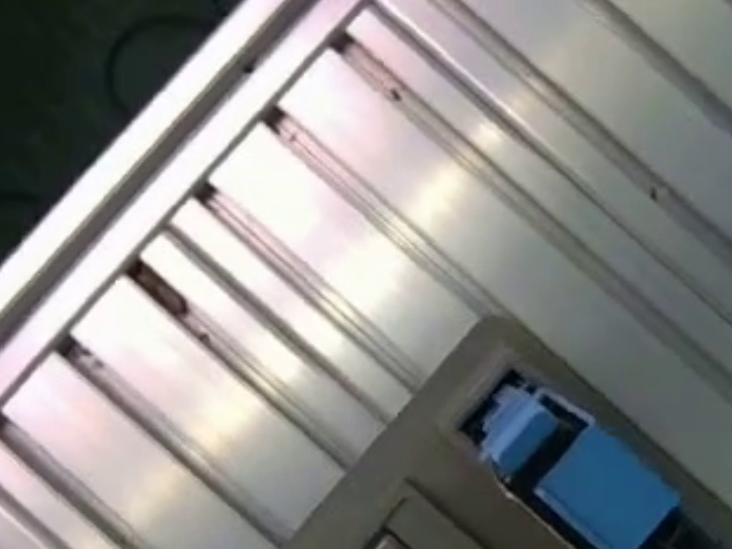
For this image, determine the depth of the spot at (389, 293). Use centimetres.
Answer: Around 36.7 centimetres
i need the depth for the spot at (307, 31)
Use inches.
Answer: Around 14.9 inches
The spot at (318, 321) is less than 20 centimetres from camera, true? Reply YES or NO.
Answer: NO
